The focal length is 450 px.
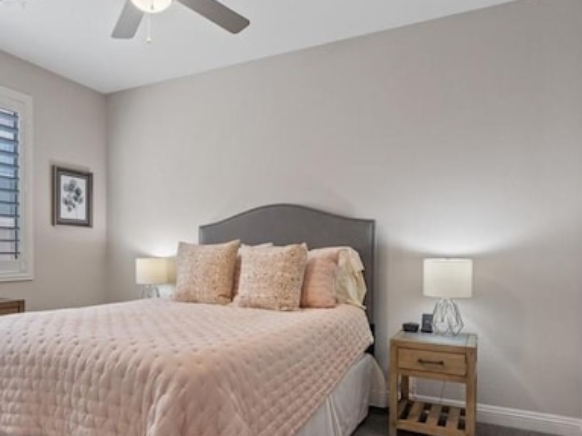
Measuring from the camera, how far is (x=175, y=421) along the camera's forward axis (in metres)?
1.34

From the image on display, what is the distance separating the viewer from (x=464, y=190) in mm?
3254

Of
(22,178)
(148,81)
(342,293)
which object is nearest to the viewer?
(342,293)

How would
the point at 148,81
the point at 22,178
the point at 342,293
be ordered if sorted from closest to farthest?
the point at 342,293 → the point at 22,178 → the point at 148,81

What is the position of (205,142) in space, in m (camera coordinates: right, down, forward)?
(-0.79, -0.68, 4.14)

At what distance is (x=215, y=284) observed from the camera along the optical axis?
3.10 meters

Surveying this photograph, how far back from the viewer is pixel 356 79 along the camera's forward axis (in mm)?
3615

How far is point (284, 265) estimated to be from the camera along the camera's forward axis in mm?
2934

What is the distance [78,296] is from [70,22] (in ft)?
7.97

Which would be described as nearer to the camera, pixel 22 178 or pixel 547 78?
pixel 547 78

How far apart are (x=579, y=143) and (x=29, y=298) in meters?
4.21

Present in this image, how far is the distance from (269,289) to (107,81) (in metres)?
2.82

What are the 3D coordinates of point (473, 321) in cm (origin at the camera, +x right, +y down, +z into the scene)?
(120, 70, 315)

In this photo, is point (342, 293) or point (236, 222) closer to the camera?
point (342, 293)

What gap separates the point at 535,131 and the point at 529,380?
1584mm

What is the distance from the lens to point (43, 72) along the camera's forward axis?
3961mm

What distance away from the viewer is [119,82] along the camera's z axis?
4.38m

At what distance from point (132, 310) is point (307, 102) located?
2.15 metres

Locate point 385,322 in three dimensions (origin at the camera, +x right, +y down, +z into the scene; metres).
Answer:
(0.67, 0.77, 3.35)

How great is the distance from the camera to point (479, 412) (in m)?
3.10

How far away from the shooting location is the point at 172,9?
310 cm

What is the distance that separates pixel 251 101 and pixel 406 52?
127 cm

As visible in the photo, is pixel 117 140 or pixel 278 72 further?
pixel 117 140
